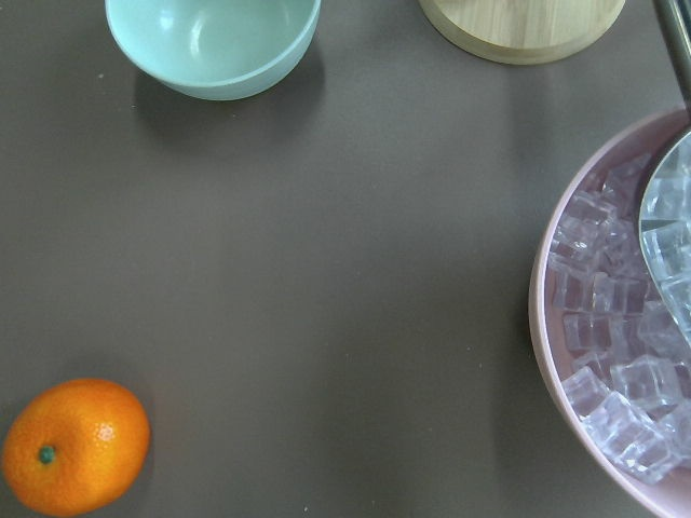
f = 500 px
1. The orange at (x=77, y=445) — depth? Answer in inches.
10.4 in or so.
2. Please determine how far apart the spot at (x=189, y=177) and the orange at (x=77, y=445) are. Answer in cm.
About 17.8 cm apart.
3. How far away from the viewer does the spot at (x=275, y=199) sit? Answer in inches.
It's about 13.3 in away.
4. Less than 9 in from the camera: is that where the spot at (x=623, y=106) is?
no
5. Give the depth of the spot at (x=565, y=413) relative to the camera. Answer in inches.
8.2 in or so.
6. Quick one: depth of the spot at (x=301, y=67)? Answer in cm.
About 35.5 cm.
